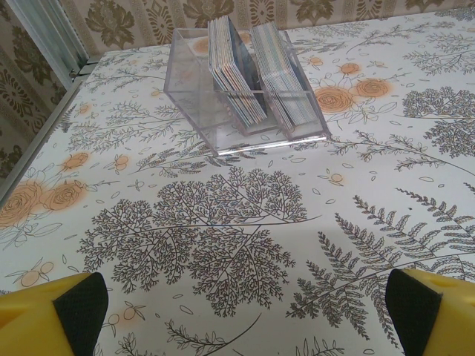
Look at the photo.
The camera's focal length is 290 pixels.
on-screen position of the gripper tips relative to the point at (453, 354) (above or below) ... above
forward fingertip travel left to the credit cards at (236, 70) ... 14 cm
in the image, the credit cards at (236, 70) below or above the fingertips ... above
